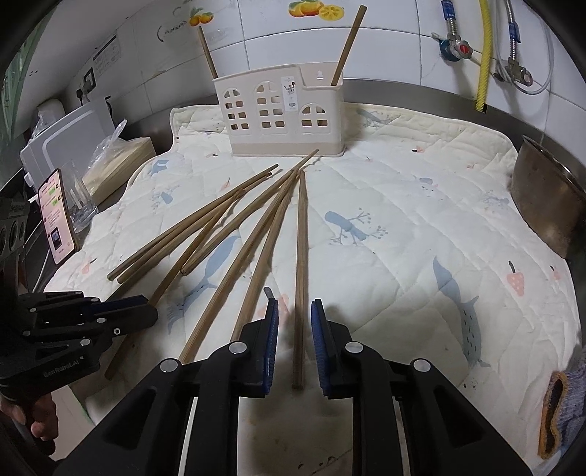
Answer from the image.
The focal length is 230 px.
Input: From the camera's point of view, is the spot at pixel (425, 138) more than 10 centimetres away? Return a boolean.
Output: true
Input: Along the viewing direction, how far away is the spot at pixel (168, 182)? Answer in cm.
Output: 32.8
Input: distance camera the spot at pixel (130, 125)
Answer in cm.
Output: 47.5
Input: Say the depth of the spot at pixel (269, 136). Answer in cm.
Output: 31.1
